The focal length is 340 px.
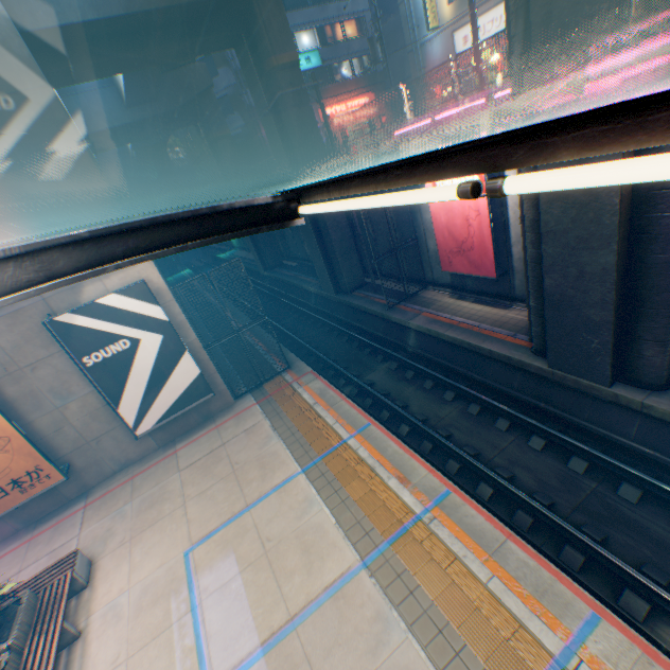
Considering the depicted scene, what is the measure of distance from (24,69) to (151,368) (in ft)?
26.3

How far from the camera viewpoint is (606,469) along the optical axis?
7829mm

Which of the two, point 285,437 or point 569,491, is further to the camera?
point 285,437

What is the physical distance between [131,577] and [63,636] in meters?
1.39

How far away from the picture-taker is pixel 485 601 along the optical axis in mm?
5472

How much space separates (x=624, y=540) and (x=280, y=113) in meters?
18.8

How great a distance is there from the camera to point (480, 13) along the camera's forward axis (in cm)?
2118

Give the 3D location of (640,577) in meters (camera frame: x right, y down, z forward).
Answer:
(5.24, 4.14, 5.78)

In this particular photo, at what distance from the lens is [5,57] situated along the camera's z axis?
8076mm

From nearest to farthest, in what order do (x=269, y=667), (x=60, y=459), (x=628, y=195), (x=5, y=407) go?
(x=269, y=667), (x=628, y=195), (x=5, y=407), (x=60, y=459)

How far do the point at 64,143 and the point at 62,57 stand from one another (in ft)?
20.6

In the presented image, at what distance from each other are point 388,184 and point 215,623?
8.22 metres

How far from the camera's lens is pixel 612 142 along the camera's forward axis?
1164mm

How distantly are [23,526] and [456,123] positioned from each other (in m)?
19.3

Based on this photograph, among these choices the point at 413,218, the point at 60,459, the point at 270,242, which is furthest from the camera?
the point at 270,242

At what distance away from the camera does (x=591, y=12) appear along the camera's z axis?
17.6ft

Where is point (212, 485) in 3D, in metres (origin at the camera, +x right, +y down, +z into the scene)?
(-3.51, 4.30, 9.73)

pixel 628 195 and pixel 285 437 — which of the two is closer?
pixel 628 195

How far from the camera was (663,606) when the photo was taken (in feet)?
18.5

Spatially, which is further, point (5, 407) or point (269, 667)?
point (5, 407)

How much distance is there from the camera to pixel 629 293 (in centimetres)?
721

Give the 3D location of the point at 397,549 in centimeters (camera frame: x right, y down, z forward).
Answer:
(121, 418, 660)

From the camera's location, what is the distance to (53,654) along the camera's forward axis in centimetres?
636
